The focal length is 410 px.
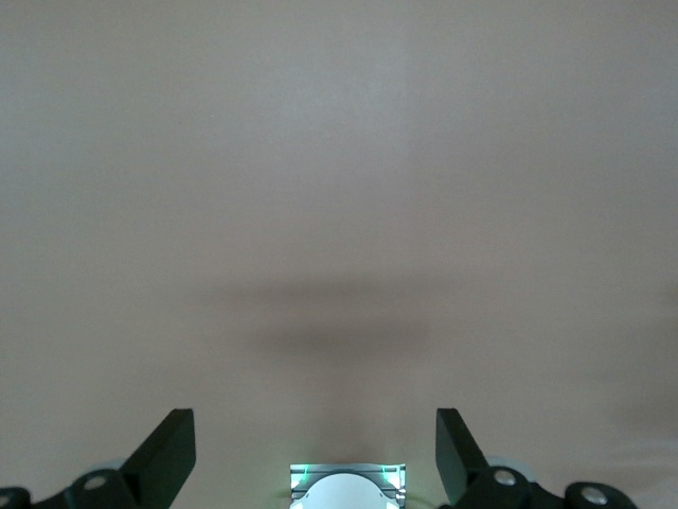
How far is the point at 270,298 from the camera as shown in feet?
2.032

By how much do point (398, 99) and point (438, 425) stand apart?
501 mm

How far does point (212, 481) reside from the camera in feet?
2.248

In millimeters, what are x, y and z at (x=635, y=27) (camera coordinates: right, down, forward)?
(387, -306, 539)

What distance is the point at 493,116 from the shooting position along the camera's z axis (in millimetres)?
564

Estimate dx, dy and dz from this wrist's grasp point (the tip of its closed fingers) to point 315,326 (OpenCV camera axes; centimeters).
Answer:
(-3.1, 4.0, 46.3)

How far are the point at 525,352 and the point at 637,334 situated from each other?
0.171 m

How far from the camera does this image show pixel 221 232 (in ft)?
1.970

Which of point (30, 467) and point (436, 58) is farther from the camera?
point (30, 467)

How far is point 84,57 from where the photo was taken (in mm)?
553

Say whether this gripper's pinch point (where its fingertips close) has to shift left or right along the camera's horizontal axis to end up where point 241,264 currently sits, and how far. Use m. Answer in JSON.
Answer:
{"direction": "left", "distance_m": 0.140}

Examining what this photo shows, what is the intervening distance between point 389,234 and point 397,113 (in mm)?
168

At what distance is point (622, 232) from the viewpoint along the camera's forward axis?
593 millimetres

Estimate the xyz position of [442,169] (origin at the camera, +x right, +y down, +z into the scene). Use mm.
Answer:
(141, -127, 579)

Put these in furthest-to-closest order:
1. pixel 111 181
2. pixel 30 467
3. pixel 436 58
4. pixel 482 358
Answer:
pixel 30 467
pixel 482 358
pixel 111 181
pixel 436 58

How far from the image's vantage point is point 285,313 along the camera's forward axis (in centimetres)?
62.4

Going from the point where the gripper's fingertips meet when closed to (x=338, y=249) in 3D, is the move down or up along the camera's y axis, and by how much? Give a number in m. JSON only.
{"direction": "up", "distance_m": 0.076}

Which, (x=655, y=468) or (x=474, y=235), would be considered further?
(x=655, y=468)

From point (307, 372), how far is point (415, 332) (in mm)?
180

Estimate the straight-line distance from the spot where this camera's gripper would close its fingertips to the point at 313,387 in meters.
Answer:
0.505

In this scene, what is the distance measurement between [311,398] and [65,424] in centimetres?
40.9

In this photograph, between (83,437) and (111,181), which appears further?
(83,437)

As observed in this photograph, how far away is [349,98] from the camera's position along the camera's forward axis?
56.1 cm

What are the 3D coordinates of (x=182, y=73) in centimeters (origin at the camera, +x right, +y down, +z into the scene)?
(-21.8, -25.3, 55.7)

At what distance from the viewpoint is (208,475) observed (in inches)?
26.88

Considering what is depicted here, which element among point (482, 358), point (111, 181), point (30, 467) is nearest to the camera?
point (111, 181)

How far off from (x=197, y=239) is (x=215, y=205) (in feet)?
0.189
